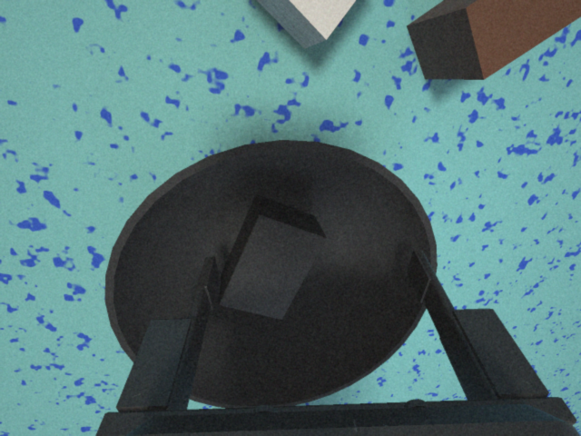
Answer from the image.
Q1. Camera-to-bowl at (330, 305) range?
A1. Somewhere near 17.6 centimeters.

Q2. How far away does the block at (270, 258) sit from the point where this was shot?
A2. Somewhere near 13.0 centimeters.

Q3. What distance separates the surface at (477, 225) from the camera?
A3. 18.0 centimeters, roughly.

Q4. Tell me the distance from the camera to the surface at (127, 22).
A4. Estimated at 11.1 centimeters.

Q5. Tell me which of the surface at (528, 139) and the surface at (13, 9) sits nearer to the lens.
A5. The surface at (13, 9).

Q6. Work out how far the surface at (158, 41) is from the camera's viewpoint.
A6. 11.5 centimeters, roughly.

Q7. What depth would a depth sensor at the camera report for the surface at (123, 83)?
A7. The camera is 11.9 centimeters from the surface at (123, 83).

